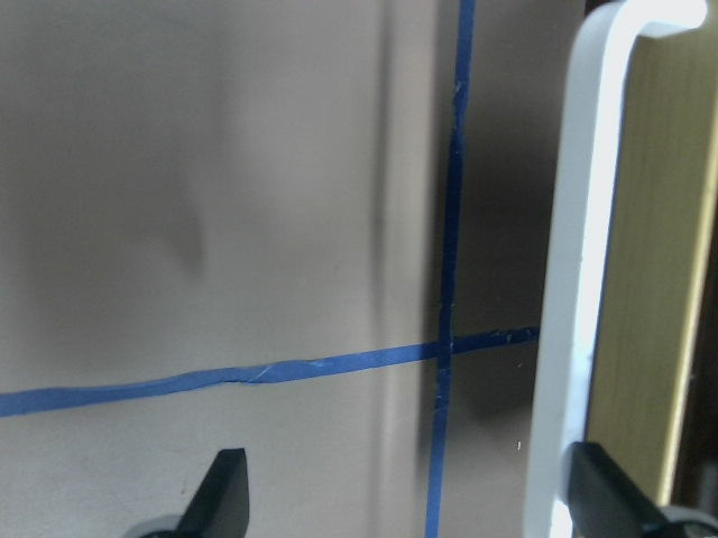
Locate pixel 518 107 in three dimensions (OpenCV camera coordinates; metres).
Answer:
(0.091, -0.095, 0.302)

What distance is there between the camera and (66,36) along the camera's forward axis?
19.8 centimetres

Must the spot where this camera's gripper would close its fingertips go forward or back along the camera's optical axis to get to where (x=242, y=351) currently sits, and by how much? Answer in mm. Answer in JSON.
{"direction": "forward", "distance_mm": 91}

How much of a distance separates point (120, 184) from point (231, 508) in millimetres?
144

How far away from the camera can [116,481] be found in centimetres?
23.4

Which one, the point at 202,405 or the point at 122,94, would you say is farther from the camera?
the point at 202,405

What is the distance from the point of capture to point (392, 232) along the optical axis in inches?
10.96

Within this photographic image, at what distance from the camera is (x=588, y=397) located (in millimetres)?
175

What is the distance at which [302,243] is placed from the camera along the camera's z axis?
256mm

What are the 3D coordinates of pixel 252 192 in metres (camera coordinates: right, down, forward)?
(-0.050, -0.037, 0.241)

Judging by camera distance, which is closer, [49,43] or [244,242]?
[49,43]

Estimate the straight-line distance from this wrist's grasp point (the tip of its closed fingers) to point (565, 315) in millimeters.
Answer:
70

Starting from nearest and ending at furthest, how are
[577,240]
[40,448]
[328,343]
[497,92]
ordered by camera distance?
[577,240]
[40,448]
[328,343]
[497,92]

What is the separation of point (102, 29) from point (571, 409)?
0.223 meters

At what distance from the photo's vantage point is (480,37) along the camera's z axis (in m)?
0.283

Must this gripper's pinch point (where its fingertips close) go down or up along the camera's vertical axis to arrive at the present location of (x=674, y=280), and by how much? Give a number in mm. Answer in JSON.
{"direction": "up", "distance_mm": 54}

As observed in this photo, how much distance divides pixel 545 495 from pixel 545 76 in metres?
0.236

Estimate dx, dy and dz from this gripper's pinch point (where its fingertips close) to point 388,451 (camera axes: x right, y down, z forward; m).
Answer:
(0.003, 0.047, 0.142)

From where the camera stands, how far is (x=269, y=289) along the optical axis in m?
0.252

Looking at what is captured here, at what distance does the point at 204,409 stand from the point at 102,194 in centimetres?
10.8

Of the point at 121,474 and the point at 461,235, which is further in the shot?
the point at 461,235

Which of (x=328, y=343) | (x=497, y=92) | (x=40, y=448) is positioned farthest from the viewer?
(x=497, y=92)

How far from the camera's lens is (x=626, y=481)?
0.121 m

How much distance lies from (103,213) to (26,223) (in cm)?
2.8

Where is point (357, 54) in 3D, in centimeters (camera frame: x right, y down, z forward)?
(-0.2, -10.5, 25.3)

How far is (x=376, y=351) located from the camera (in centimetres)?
28.7

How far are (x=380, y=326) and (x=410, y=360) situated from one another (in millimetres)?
30
